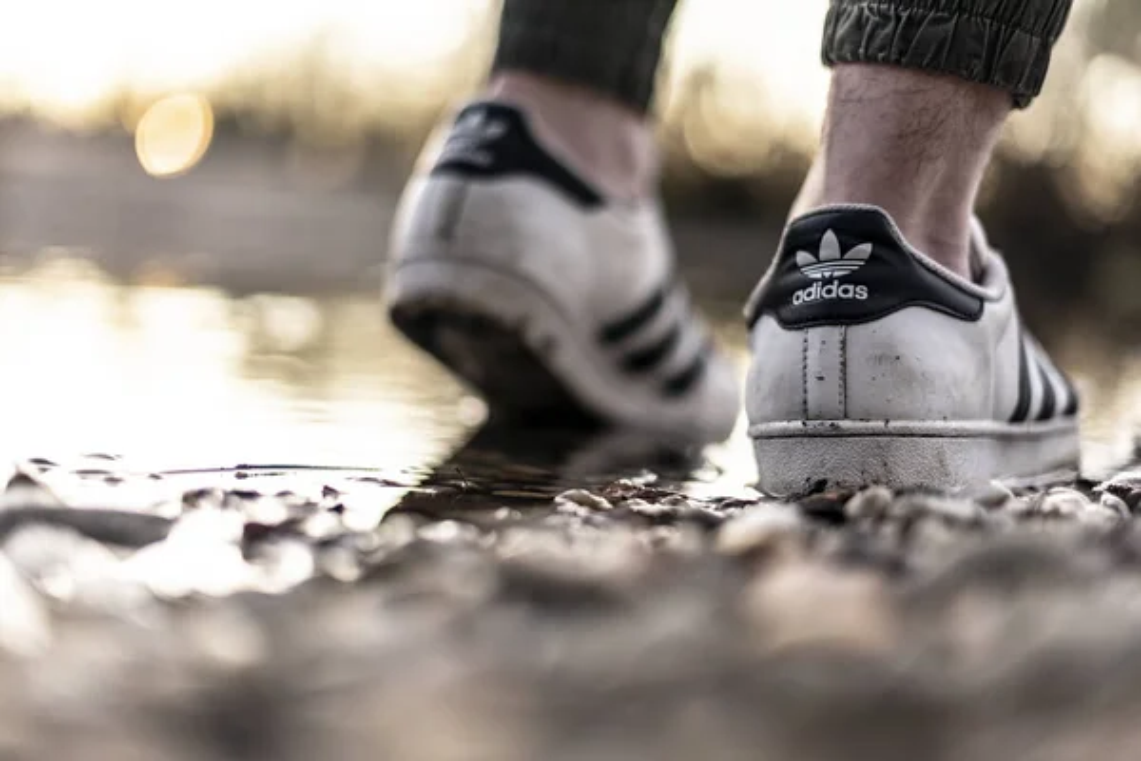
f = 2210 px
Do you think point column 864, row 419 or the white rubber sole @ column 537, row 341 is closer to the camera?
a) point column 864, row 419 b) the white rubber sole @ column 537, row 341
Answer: a
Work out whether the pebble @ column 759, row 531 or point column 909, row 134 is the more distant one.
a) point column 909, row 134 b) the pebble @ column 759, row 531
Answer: a
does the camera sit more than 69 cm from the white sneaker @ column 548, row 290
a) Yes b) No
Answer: a
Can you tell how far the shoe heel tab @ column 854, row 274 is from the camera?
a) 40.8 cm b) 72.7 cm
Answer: b
